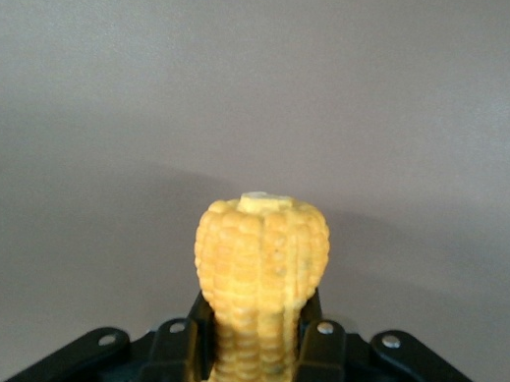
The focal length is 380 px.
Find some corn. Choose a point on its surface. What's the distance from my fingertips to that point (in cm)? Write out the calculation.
Where the fingertips would meet: pixel (263, 299), depth ~ 16.4 cm
Corn: pixel (262, 244), depth ~ 12.2 cm
Forward = object depth - fingertip depth = 12.2 - 16.4 = -4.2 cm
Right of the fingertips ~ 0.3 cm
Down from the fingertips ~ -3.3 cm
Distance = sqrt(forward**2 + right**2 + down**2) = sqrt((-4.2)**2 + 0.3**2 + (-3.3)**2) = 5.3 cm
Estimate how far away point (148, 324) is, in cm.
23.9
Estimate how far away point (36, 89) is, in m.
0.224
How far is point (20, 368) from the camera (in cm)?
24.3
